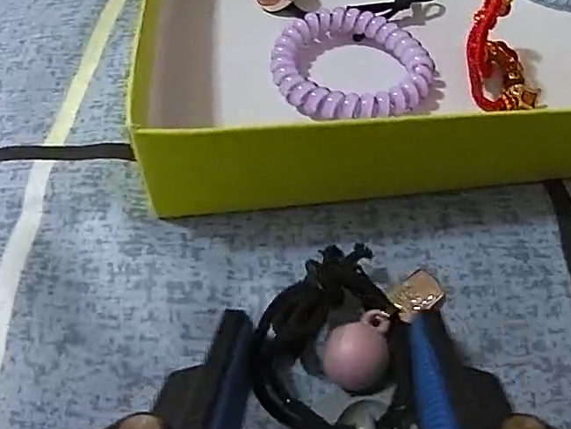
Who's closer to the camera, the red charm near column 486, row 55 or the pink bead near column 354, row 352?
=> the pink bead
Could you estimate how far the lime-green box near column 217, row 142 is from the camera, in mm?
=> ~121mm
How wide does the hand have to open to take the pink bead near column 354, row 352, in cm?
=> ~1.4cm
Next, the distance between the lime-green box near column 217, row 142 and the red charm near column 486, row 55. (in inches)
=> ~3.8in
